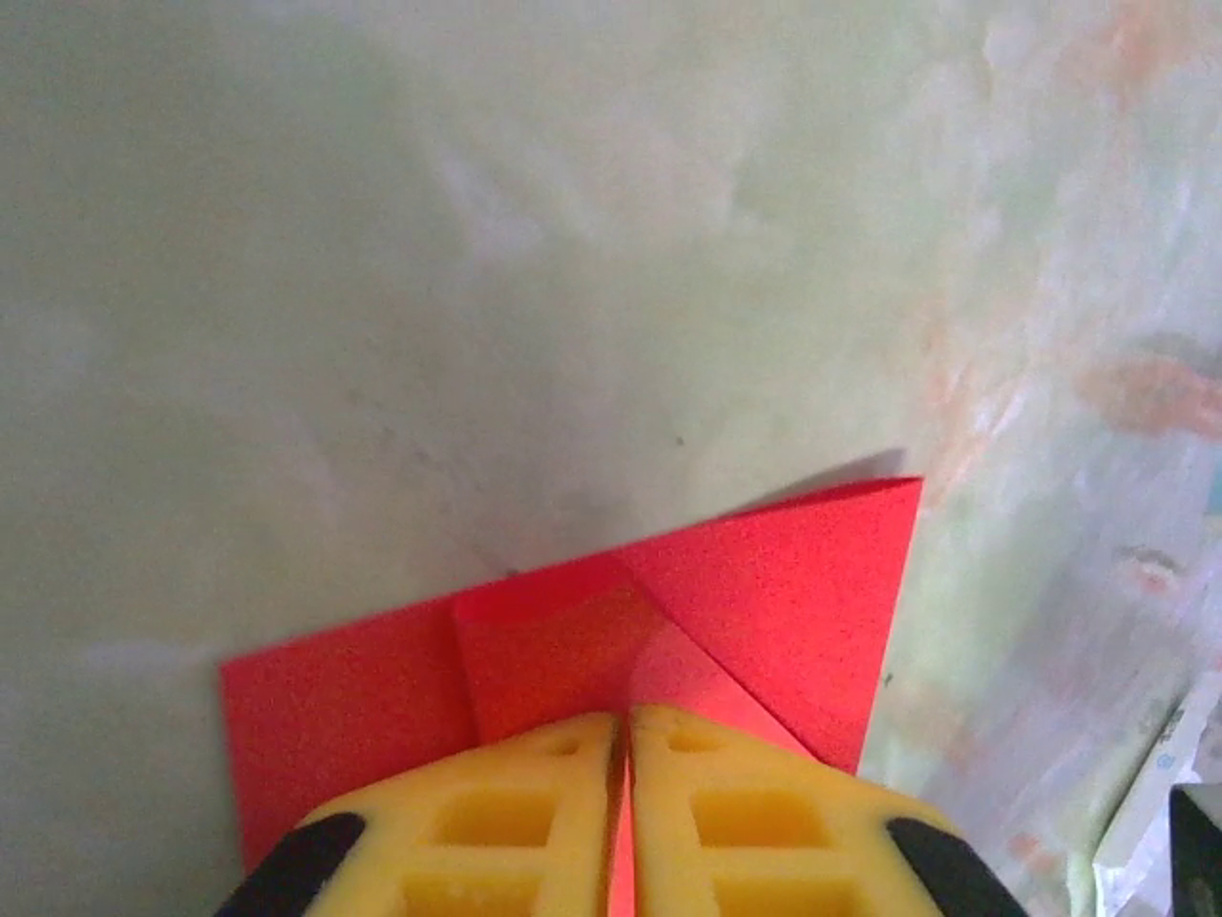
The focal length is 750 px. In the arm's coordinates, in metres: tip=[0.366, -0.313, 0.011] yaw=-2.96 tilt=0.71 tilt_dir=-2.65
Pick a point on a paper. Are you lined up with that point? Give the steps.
Paper: at (764, 595)
Spot straight below the gripper: (619, 692)
Offset right in the picture ≈ 0.021 m
Offset up in the picture ≈ 0.009 m
Picture right, in the arm's axes = (cos(yaw), sin(yaw)) = (cos(-2.96), sin(-2.96)) = (-0.984, -0.181)
Picture up, in the arm's axes = (-sin(yaw), cos(yaw)) = (0.181, -0.984)
Move = offset right × picture right + offset up × picture up = 0.021 × (-0.984, -0.181) + 0.009 × (0.181, -0.984) = (-0.019, -0.013) m
Target = tip + move = (0.366, -0.313) + (-0.019, -0.013) = (0.347, -0.326) m
Length of the move = √((-0.019)² + (-0.013)²) = 0.023 m
Lined up (within 0.02 m)? 0.023 ≥ 0.02, so no
